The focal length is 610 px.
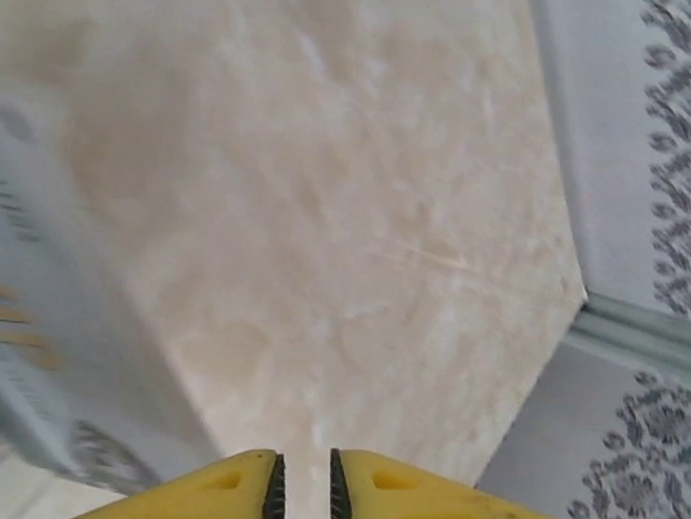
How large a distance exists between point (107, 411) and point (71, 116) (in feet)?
0.265

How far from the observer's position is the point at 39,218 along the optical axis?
74mm

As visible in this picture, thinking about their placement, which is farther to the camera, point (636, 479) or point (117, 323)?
point (636, 479)

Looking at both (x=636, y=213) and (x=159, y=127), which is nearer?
(x=159, y=127)

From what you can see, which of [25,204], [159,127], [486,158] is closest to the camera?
[25,204]

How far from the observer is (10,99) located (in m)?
0.135

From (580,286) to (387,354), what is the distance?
22.6cm

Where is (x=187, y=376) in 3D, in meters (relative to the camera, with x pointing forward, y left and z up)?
(0.197, 0.052, -0.038)

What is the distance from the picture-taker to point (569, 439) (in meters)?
0.482

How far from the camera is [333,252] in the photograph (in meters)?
0.236

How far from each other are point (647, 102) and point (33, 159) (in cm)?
35.6

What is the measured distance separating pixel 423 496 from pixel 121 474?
71 mm

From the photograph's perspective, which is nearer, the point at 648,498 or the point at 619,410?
the point at 648,498

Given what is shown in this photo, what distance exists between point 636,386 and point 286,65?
1.375 ft

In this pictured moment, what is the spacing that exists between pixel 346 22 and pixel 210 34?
5.7cm

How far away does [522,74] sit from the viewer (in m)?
0.306

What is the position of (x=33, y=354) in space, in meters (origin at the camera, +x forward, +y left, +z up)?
(0.096, 0.051, -0.016)

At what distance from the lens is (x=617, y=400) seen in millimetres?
489

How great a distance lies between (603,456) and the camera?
465 mm

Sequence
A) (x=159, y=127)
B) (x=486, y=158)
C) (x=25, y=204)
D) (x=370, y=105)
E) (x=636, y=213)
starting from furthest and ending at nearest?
(x=636, y=213) → (x=486, y=158) → (x=370, y=105) → (x=159, y=127) → (x=25, y=204)

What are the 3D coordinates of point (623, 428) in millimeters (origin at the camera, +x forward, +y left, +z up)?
(473, -210, -128)

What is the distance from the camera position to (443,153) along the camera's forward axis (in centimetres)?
27.4

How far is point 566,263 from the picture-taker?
1.375 ft
